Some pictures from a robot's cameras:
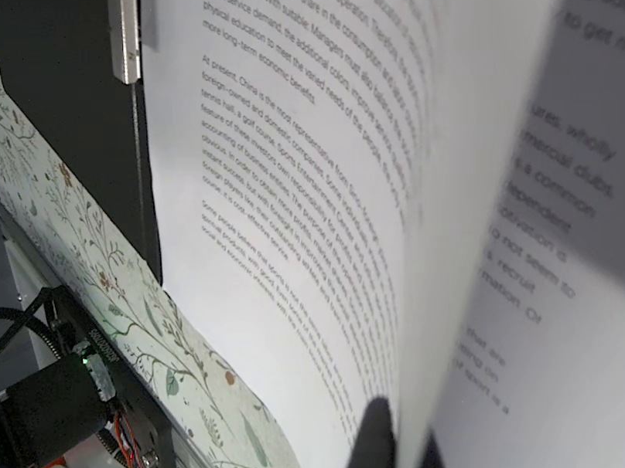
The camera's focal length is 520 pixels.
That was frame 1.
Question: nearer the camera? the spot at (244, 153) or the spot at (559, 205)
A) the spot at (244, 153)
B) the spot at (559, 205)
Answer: B)

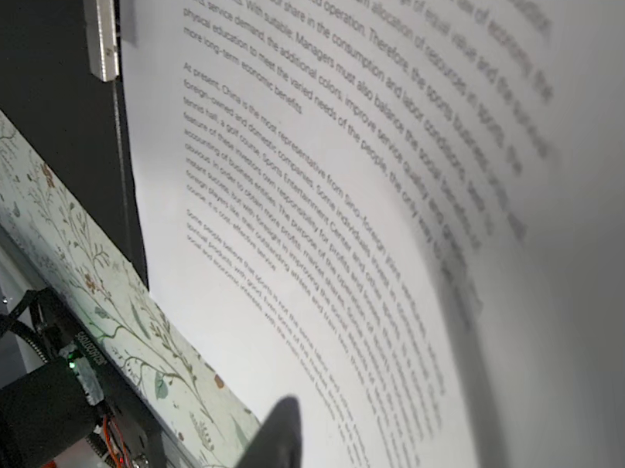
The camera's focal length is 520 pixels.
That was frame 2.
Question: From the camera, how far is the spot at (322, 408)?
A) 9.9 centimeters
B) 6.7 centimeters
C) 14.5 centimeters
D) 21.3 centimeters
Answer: D)

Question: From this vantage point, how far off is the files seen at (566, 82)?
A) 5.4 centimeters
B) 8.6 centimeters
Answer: B)

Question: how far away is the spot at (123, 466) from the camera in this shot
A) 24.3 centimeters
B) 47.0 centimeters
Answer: B)

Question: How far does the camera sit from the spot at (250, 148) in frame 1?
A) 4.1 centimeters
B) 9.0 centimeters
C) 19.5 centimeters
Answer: C)

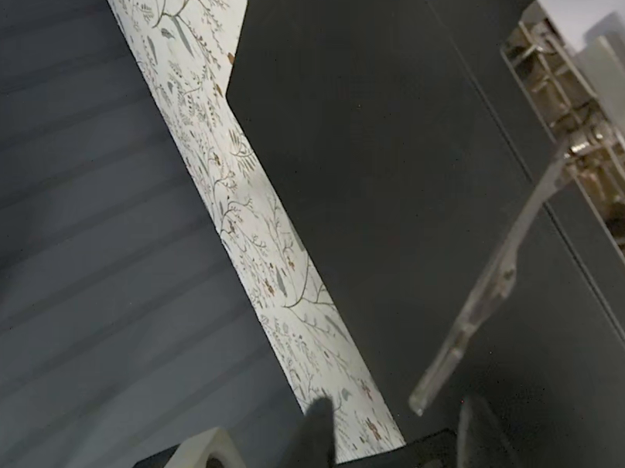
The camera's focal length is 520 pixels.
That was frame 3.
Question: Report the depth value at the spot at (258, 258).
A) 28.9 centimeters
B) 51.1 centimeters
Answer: B)

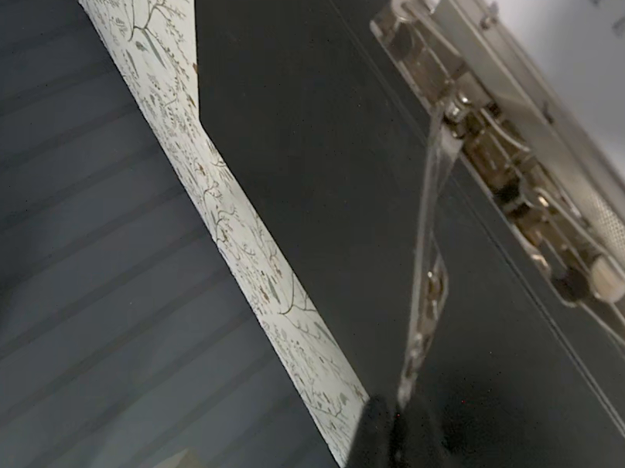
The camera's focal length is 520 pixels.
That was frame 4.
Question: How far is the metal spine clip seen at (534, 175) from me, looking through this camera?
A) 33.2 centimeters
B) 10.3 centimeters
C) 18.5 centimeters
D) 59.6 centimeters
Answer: B)

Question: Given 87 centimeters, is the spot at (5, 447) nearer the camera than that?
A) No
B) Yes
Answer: B)

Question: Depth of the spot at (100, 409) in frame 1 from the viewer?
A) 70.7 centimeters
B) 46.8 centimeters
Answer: B)

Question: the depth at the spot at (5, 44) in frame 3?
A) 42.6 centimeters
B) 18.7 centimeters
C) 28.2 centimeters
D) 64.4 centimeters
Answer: D)

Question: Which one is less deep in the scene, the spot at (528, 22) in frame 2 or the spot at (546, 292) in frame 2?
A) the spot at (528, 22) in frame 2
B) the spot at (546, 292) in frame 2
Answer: A)

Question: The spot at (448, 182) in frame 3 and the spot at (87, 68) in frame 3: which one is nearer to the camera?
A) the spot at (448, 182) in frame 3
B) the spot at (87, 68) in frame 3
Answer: A)

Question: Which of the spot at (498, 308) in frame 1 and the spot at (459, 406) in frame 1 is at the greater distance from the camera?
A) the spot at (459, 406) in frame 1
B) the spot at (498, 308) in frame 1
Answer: A)

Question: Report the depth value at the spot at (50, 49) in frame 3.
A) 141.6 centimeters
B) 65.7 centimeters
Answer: B)

